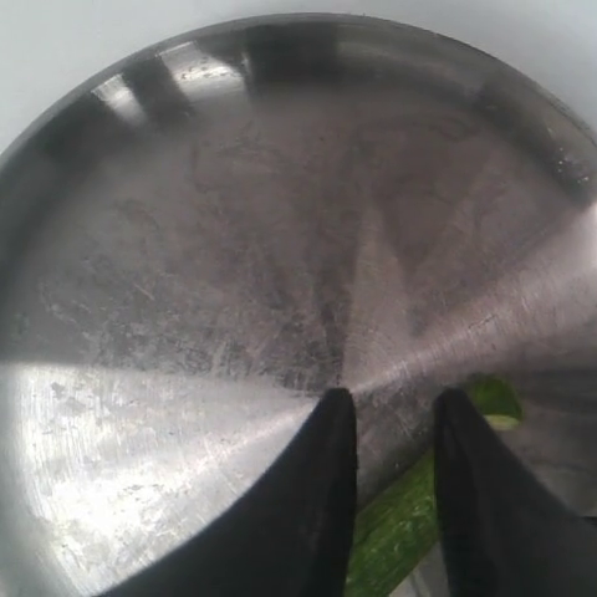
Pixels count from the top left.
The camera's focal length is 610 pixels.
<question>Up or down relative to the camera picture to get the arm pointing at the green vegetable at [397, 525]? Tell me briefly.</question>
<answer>Down from the camera's view.</answer>
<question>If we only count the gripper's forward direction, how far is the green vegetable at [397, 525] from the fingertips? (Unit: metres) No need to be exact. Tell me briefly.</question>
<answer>0.05m or so.</answer>
